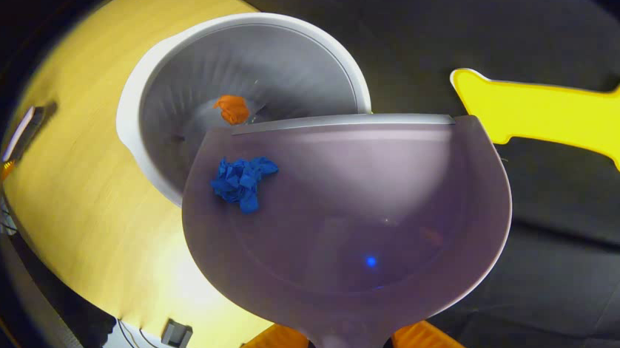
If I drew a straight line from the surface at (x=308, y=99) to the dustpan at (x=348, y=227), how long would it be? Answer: 17.2 centimetres
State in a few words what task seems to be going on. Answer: tipping crumpled scraps into a bowl-like container
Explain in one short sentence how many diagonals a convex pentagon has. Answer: A convex pentagon has five diagonals.
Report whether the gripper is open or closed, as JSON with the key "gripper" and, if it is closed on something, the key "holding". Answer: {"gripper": "closed", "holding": "scoop handle"}
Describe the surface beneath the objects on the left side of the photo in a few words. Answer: a rounded, light wood-coloured surface
